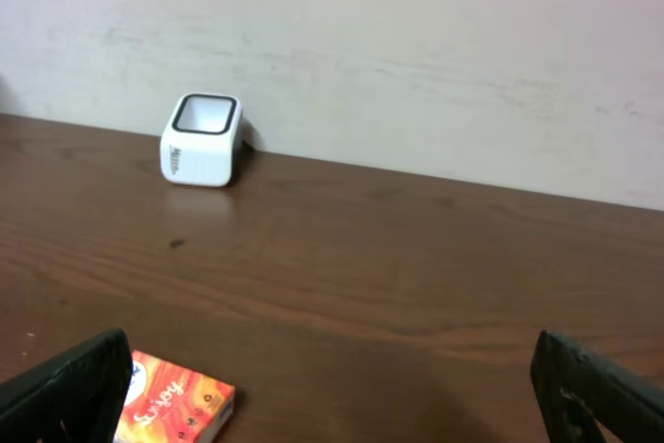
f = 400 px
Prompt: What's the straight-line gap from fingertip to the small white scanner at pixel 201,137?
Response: approx. 438 mm

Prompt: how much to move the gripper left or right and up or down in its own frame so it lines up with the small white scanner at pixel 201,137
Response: left: 156 mm, then down: 38 mm

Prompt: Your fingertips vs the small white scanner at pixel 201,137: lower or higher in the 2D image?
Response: lower

